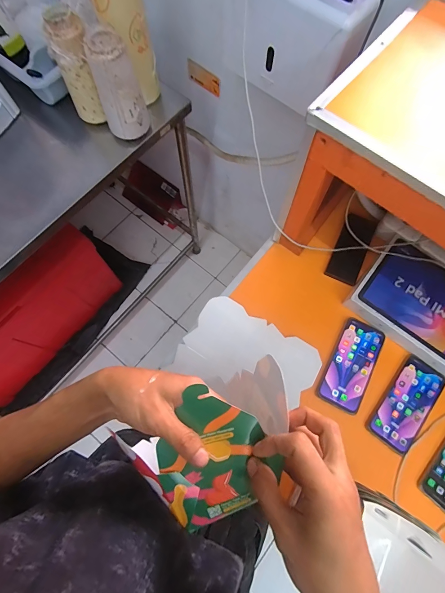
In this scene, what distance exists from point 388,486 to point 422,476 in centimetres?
6.1

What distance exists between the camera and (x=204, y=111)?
996 mm

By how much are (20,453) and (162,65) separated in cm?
109.4

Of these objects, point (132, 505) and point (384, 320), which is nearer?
point (132, 505)

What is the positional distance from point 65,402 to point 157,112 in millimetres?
827

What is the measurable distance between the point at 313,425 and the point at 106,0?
80.2 cm

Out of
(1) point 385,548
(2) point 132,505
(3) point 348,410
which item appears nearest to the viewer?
(2) point 132,505

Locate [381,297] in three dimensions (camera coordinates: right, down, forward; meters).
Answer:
(0.306, 0.001, 0.581)

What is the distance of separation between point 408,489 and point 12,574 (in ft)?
1.908

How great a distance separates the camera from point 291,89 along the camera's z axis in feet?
1.971

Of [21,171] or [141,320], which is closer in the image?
[21,171]

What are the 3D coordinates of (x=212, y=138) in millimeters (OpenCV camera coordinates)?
(-35, -553, 1052)

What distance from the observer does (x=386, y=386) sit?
568 millimetres

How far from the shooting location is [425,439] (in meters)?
0.542

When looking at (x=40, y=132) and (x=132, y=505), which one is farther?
(x=40, y=132)

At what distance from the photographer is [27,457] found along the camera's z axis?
0.300 m

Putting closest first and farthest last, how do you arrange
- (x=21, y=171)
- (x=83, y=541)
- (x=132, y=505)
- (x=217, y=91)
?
(x=83, y=541) < (x=132, y=505) < (x=21, y=171) < (x=217, y=91)

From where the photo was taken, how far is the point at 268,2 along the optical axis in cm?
51.7

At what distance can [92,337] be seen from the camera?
1.495 m

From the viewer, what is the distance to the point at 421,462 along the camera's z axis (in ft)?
1.738

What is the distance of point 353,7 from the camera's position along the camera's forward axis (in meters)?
0.463

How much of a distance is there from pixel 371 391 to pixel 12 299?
1.083 metres

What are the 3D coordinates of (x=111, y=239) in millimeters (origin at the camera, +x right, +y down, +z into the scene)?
(-633, -325, 1721)
